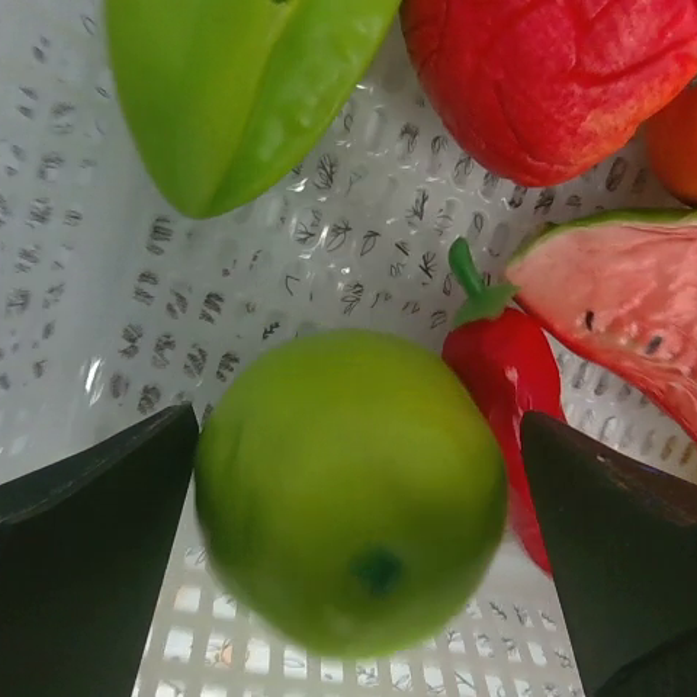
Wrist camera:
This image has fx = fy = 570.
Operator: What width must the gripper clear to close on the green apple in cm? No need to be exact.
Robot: Looks like 7cm.
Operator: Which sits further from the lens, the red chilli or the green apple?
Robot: The red chilli is deeper.
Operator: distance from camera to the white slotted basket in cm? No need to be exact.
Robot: Looks like 13cm.
